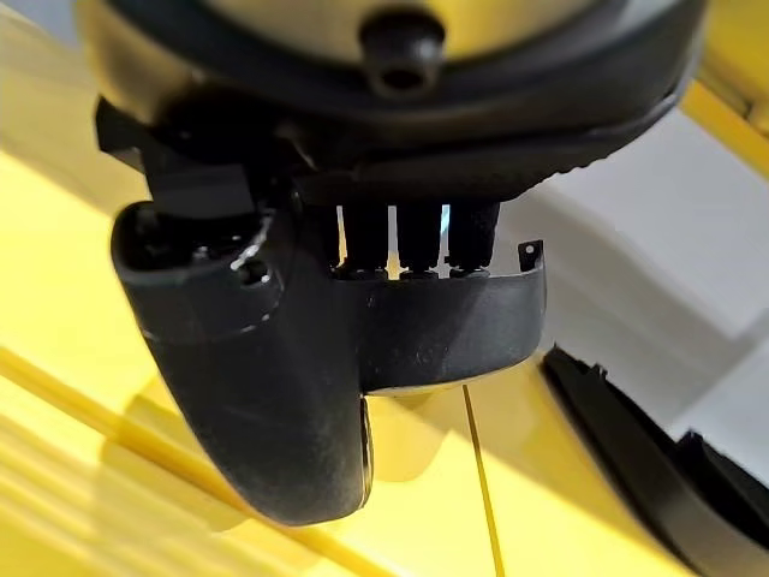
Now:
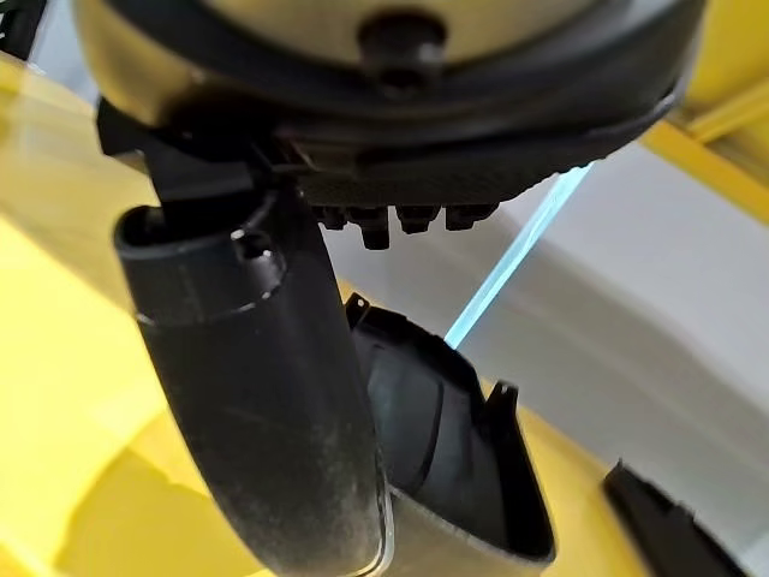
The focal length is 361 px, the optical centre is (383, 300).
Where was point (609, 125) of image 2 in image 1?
on the gripper
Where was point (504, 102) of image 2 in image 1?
on the gripper
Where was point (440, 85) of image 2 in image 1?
on the gripper
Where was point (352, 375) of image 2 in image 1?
on the gripper
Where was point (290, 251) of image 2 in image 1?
on the gripper
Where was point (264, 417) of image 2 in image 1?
on the gripper
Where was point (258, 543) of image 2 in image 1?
on the gripper
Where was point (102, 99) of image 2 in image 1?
on the gripper
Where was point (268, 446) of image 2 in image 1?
on the gripper
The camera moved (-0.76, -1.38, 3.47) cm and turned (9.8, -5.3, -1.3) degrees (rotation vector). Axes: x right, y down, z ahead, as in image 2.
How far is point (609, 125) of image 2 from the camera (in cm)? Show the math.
In image 1: it moves with the camera, so can't triangulate
Depth ≈ 5.6 cm
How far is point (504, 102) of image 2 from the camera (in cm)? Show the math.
In image 1: it moves with the camera, so can't triangulate
Depth ≈ 5.0 cm
